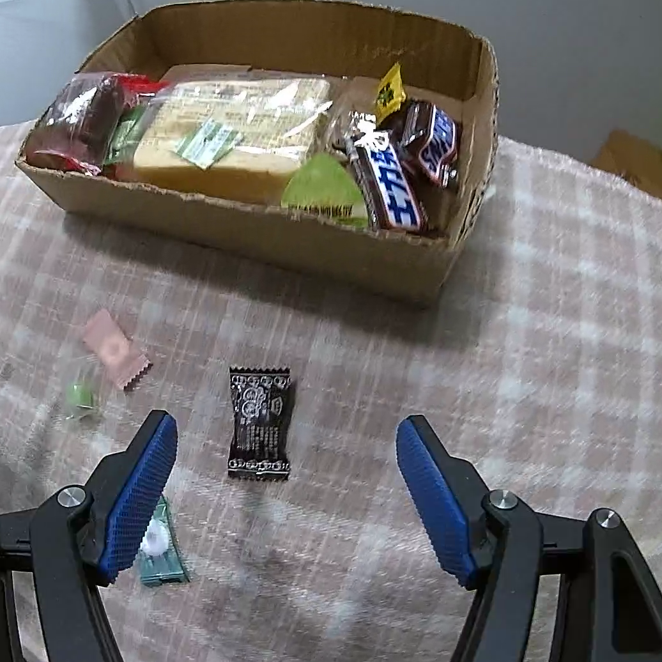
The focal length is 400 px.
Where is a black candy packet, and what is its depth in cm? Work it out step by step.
Location: (261, 393)
Opposite edges: (259, 478), (260, 369)
Size in the image = sqrt((260 - 259)^2 + (478 - 369)^2) = 109 px
True size: about 5.1 cm
Depth = focal length * true size / size in the image = 400 * 5.1 / 109 = 18.7 cm
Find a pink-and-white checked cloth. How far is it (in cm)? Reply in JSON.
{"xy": [574, 361], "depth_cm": 16.3}
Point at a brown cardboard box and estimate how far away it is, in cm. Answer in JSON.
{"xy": [268, 33], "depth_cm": 22.9}
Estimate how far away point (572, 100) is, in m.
0.48
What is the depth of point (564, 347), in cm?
16.6
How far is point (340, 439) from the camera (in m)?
0.17
